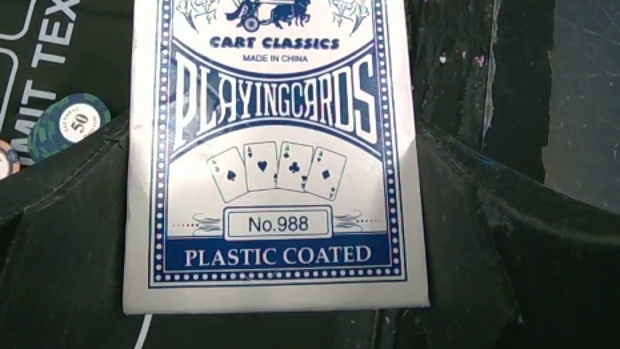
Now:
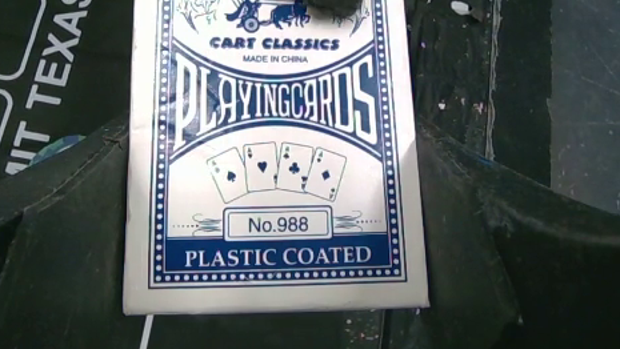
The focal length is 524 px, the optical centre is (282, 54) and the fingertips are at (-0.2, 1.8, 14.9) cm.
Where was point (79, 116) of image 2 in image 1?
[84, 74]
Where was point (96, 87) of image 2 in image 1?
[100, 45]
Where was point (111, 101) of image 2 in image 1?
[114, 60]
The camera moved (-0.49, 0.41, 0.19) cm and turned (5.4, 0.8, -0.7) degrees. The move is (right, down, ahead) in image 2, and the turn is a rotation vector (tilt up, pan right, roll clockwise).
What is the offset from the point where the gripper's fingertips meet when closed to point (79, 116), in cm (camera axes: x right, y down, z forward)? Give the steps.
Same point in image 1: (84, 74)
Lens distortion: small
With the camera's turn undone = (84, 74) rotated by (-5.4, -0.8, 0.7) degrees = (73, 122)
Shift in x = 73 - 79 = -6 px, too small to triangulate
Estimated depth ≈ 36.8 cm
Right of the camera = (x - centre x) · depth / focal length = (79 - 282) · 36.8 / 524 = -14.3 cm
Down from the camera = (y - centre y) · depth / focal length = (116 - 54) · 36.8 / 524 = 4.4 cm
Offset = (right, down, depth) - fingertips = (-14.3, 4.4, 36.8) - (-0.2, 1.8, 14.9) = (-14.1, 2.6, 21.9) cm
Would closing now pinch that exact spot? no
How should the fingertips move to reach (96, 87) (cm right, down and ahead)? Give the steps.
Same point in image 1: (100, 45)
Lens distortion: small
With the camera's turn undone = (100, 45) rotated by (-5.4, -0.8, 0.7) degrees = (91, 92)
Shift in x = 91 - 96 = -5 px, too small to triangulate
Estimated depth ≈ 37.7 cm
Right of the camera = (x - centre x) · depth / focal length = (96 - 282) · 37.7 / 524 = -13.4 cm
Down from the camera = (y - centre y) · depth / focal length = (87 - 54) · 37.7 / 524 = 2.4 cm
Offset = (right, down, depth) - fingertips = (-13.4, 2.4, 37.7) - (-0.2, 1.8, 14.9) = (-13.2, 0.6, 22.8) cm
Would closing now pinch that exact spot? no
